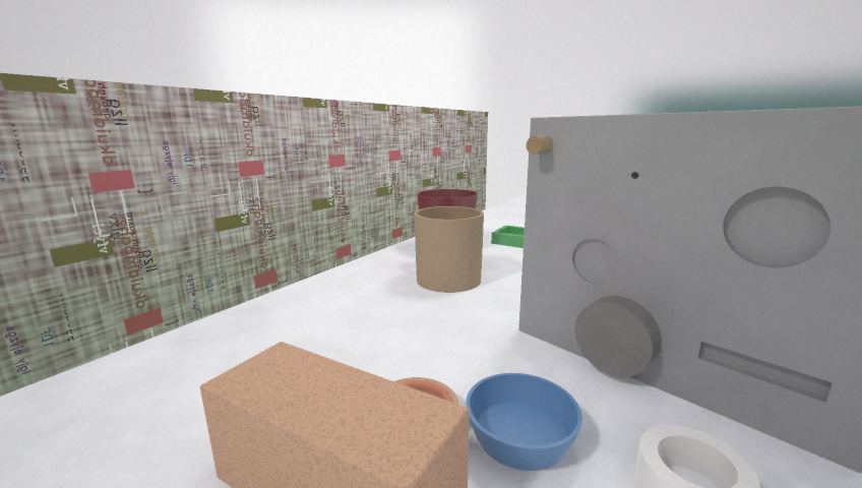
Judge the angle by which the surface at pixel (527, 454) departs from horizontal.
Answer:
about 75 degrees
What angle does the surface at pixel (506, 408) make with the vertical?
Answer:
about 90 degrees
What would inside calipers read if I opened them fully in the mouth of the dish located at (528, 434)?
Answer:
about 5.9 cm
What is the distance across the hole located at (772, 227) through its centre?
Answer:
about 4.3 cm
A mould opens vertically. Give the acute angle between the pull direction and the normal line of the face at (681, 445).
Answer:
about 90 degrees
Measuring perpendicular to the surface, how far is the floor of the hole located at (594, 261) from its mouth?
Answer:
about 0.3 cm
